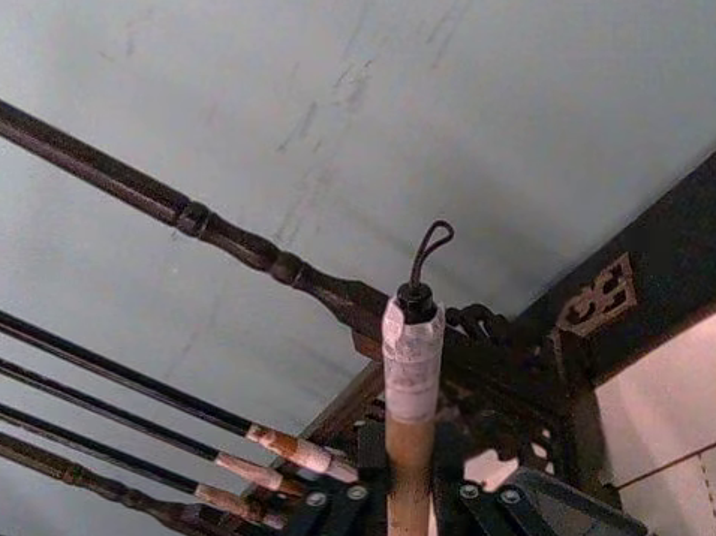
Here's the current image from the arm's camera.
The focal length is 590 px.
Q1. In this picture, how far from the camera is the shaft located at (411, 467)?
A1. Around 157 mm

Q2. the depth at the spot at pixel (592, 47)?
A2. Around 267 mm

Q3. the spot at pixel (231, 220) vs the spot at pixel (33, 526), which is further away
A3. The spot at pixel (33, 526)

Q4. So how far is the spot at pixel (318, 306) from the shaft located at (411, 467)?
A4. Around 276 mm

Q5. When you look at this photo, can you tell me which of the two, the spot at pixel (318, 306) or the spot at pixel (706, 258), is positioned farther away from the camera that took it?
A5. The spot at pixel (318, 306)

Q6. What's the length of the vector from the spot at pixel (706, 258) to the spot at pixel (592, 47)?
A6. Around 110 mm

